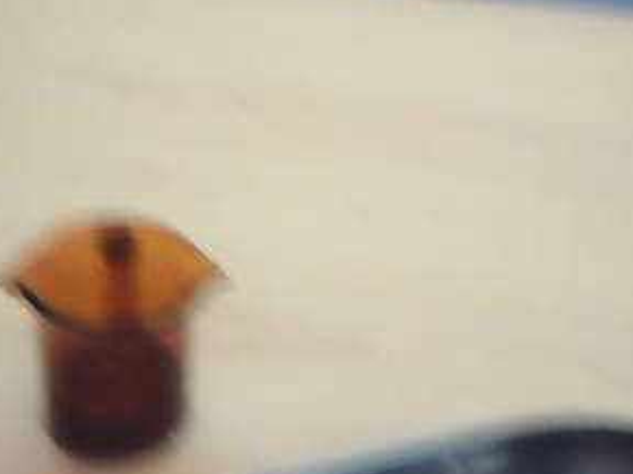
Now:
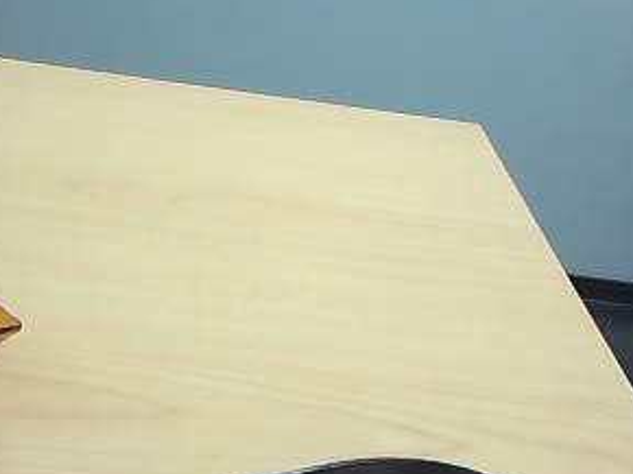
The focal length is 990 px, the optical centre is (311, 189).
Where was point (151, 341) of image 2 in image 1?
[337, 272]
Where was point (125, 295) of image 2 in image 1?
[308, 223]
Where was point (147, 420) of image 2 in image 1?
[340, 355]
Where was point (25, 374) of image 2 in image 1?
[221, 306]
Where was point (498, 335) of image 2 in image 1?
out of view
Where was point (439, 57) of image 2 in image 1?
out of view
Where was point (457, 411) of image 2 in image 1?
out of view
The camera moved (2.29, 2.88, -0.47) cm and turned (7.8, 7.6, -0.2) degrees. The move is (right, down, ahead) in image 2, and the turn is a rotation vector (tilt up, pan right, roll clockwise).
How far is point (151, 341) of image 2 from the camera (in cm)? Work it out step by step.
Same point in image 1: (337, 272)
Lens distortion: small
With the camera's turn undone = (337, 272) rotated by (-7.8, -7.6, 0.2) degrees = (204, 411)
Parallax in y = 411 - 341 = 70 px
Pixels from centre = 411 - 189 = 222 px
Depth = (focal length · move down - pixels from centre · move ahead) / parallax = (990 · 2.88 - 222 · (-0.47)) / 70 = (2851.2 - (-104.34)) / 70 = 2955.54 / 70 = 42.2 cm
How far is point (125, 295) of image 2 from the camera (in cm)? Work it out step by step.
Same point in image 1: (308, 223)
Lens distortion: small
With the camera's turn undone = (308, 223) rotated by (-7.8, -7.6, 0.2) degrees = (174, 360)
Parallax in y = 360 - 295 = 65 px
Pixels from centre = 360 - 189 = 171 px
Depth = (focal length · move down - pixels from centre · move ahead) / parallax = (990 · 2.88 - 171 · (-0.47)) / 65 = (2851.2 - (-80.37)) / 65 = 2931.57 / 65 = 45.1 cm
